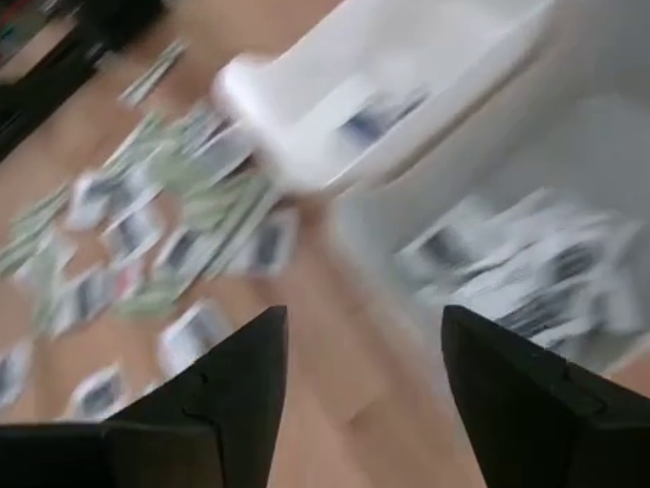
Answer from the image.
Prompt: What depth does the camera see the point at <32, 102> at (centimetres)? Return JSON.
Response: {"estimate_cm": 54}

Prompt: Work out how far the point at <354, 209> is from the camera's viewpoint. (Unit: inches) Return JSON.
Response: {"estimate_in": 9}

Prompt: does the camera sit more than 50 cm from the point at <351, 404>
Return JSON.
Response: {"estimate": false}

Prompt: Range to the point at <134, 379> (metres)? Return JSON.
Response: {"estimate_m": 0.34}

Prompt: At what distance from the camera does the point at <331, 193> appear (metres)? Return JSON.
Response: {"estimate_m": 0.24}

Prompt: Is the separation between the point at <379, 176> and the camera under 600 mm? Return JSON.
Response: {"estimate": true}

